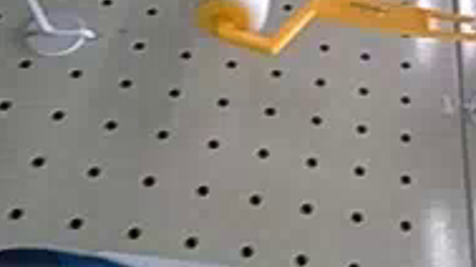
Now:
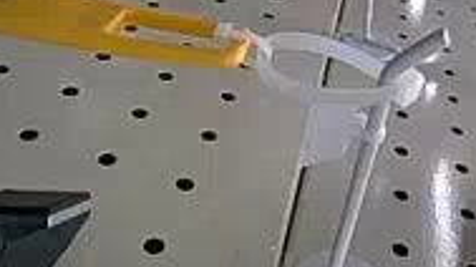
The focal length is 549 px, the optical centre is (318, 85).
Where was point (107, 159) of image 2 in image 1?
[364, 56]
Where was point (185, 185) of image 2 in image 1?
[403, 65]
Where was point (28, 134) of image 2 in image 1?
[322, 47]
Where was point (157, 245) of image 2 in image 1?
[405, 99]
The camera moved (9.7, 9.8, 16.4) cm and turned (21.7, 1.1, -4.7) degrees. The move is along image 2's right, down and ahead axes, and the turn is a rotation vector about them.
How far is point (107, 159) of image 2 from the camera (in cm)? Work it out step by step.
In image 1: (364, 56)
Lens distortion: small
Without the rotation = (364, 56) rotated by (-21.7, -1.1, 4.7) degrees = (349, 274)
Disparity in x = 349 - 107 = 242 px
Pixels from centre = 349 - 318 = 31 px
Depth = (focal length · move right - pixels from centre · move ahead) / disparity = (549 · 9.7 - 31 · 16.4) / 242 = (5325.3 - 508.4) / 242 = 4816.9 / 242 = 19.9 cm
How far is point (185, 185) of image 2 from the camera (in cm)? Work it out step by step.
In image 1: (403, 65)
Lens distortion: small
Without the rotation = (403, 65) rotated by (-21.7, -1.1, 4.7) degrees = (390, 287)
Disparity in x = 390 - 185 = 205 px
Pixels from centre = 390 - 318 = 72 px
Depth = (focal length · move right - pixels from centre · move ahead) / disparity = (549 · 9.7 - 72 · 16.4) / 205 = (5325.3 - 1180.8) / 205 = 4144.5 / 205 = 20.2 cm
